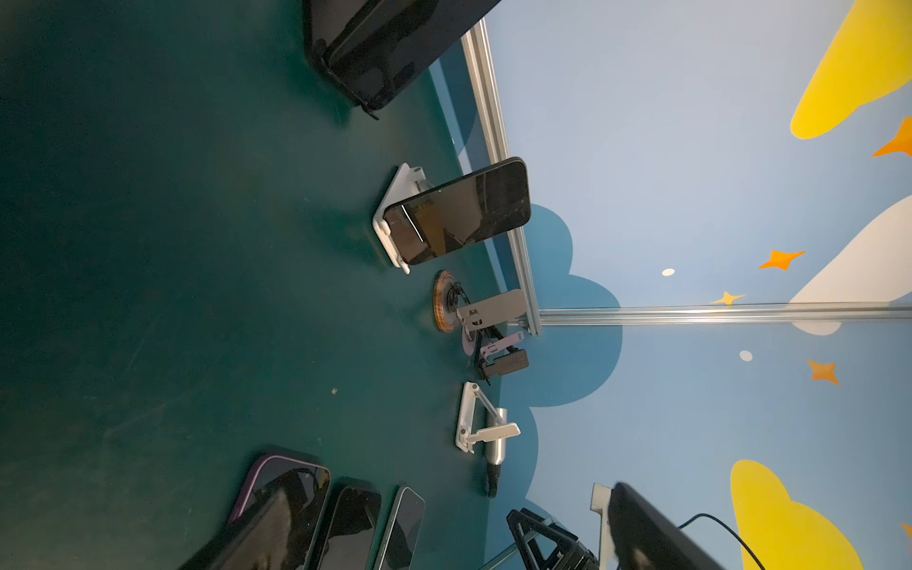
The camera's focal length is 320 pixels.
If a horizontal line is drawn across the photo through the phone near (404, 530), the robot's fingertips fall above it.
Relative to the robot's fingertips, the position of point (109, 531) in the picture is lower.
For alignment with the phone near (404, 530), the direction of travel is left.
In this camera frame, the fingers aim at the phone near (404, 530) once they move down.
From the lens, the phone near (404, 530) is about 14.6 in away.
